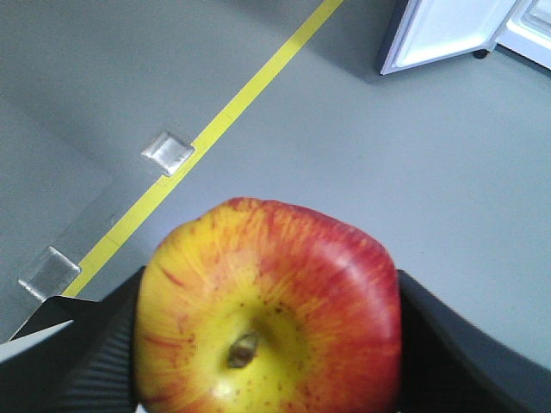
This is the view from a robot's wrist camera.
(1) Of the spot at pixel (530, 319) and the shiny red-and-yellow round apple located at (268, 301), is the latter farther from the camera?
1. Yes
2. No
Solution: 2.
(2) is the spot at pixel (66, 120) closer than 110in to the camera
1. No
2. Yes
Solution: 2.
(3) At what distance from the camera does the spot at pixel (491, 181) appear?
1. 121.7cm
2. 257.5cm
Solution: 1.
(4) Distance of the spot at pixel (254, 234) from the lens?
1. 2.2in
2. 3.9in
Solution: 2.
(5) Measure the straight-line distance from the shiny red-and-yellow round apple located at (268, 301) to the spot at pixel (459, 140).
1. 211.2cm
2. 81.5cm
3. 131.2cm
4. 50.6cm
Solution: 3.
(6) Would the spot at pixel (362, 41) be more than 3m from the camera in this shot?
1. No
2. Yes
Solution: 1.
